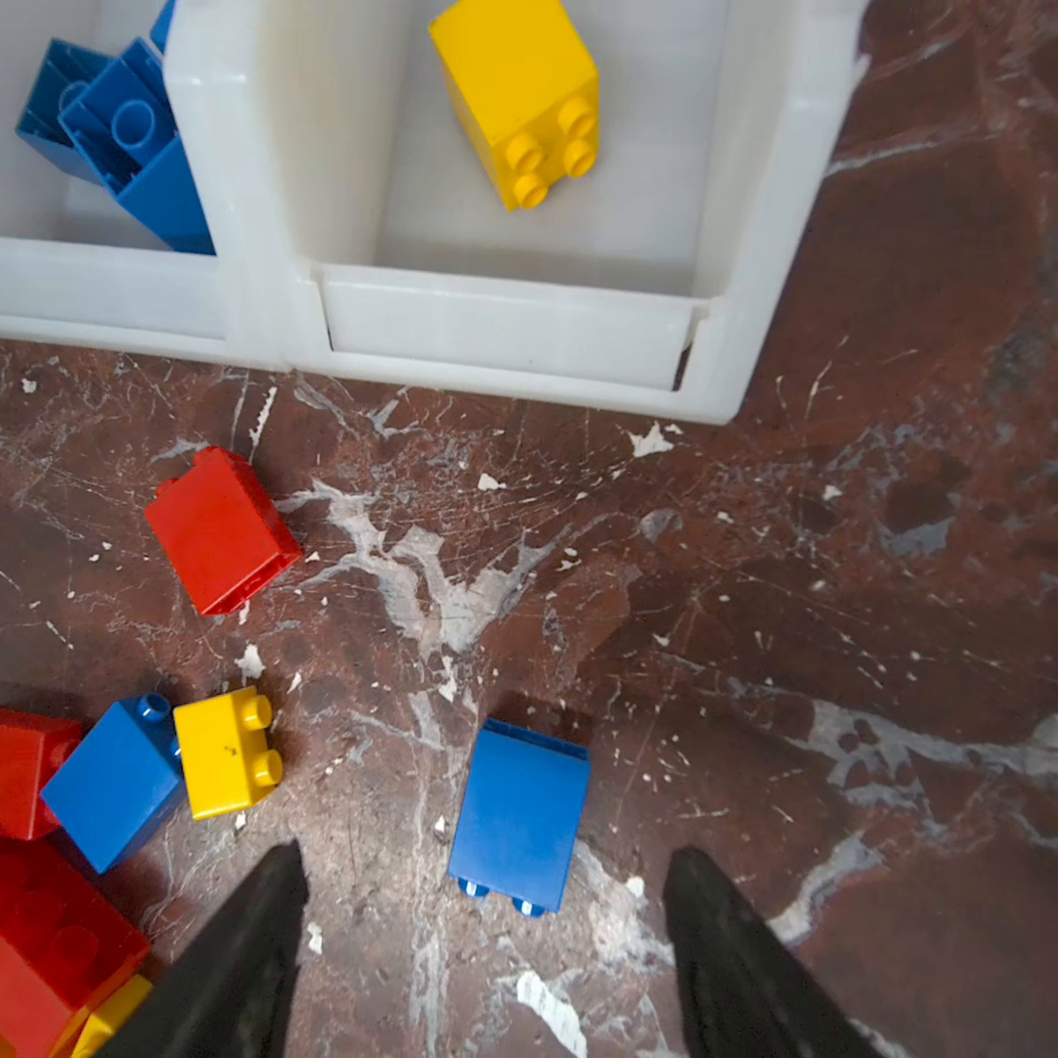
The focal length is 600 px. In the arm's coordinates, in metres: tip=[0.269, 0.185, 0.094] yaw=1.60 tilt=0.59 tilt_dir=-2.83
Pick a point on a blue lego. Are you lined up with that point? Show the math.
Blue lego: pixel (530, 773)
Where the gripper would land: (517, 755)
Error right in the picture ≈ 0.004 m
Error up in the picture ≈ -0.004 m
Picture right, in the arm's axes = (cos(yaw), sin(yaw)) = (cos(1.60), sin(1.60)) = (-0.029, 1.000)
Picture up, in the arm's axes = (-sin(yaw), cos(yaw)) = (-1.000, -0.029)
Move = error right × picture right + error up × picture up = 0.004 × (-0.029, 1.000) + (-0.004) × (-1.000, -0.029) = (0.004, 0.004) m
New position = tip + move = (0.269, 0.185) + (0.004, 0.004) = (0.273, 0.189) m
Distance to move = √(0.004² + 0.004²) = 0.006 m
Lined up (within 0.02 m)? 0.006 < 0.02, so yes
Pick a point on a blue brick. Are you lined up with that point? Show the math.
Blue brick: pixel (119, 119)
Where the gripper would land: (517, 755)
Error right in the picture ≈ -0.104 m
Error up in the picture ≈ 0.164 m
Picture right, in the arm's axes = (cos(yaw), sin(yaw)) = (cos(1.60), sin(1.60)) = (-0.029, 1.000)
Picture up, in the arm's axes = (-sin(yaw), cos(yaw)) = (-1.000, -0.029)
Move = error right × picture right + error up × picture up = -0.104 × (-0.029, 1.000) + 0.164 × (-1.000, -0.029) = (-0.161, -0.109) m
New position = tip + move = (0.269, 0.185) + (-0.161, -0.109) = (0.108, 0.076) m
Distance to move = √((-0.161)² + (-0.109)²) = 0.194 m
Lined up (within 0.02 m)? 0.194 ≥ 0.02, so no
